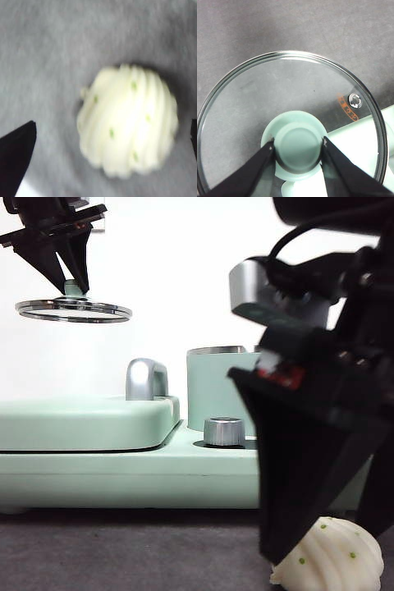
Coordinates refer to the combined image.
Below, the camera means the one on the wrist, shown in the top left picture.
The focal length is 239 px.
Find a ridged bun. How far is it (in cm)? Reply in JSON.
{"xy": [128, 120], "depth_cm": 11.3}
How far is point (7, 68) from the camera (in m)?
0.152
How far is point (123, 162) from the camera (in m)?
0.115
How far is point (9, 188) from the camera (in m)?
0.098
